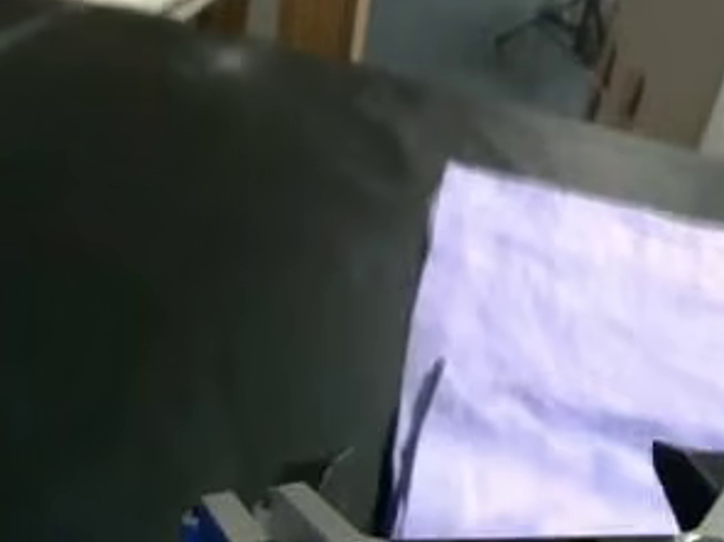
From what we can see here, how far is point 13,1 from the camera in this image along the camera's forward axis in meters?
0.595

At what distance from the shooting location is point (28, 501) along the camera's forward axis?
26.2cm

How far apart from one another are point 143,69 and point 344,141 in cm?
14.0

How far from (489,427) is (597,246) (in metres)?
0.171

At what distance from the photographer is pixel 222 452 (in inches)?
11.38

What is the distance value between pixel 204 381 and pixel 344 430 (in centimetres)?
5.7

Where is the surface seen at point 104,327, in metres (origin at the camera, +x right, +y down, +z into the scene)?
(-0.099, 0.022, 0.333)

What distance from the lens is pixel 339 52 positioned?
1112 millimetres

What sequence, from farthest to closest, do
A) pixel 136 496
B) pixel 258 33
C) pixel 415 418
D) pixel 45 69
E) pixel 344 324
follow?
pixel 258 33 > pixel 45 69 > pixel 344 324 > pixel 415 418 > pixel 136 496

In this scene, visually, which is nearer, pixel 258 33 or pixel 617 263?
pixel 617 263

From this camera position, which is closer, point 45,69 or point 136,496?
point 136,496

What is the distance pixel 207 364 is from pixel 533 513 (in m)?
0.137

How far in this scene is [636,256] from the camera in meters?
0.436

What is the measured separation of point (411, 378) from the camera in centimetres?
33.0

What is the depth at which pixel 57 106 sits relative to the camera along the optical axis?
1.570ft

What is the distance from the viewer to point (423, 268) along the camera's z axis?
0.401 metres

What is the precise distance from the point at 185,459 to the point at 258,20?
0.977 metres

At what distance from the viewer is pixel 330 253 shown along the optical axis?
40.0 centimetres

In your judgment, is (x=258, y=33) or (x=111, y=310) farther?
(x=258, y=33)

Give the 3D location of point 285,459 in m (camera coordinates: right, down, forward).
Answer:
(-0.026, 0.066, 0.289)

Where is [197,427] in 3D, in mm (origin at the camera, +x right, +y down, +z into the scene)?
(-57, 56, 297)

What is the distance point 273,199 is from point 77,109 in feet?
0.439

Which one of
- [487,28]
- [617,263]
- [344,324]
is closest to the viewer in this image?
[344,324]
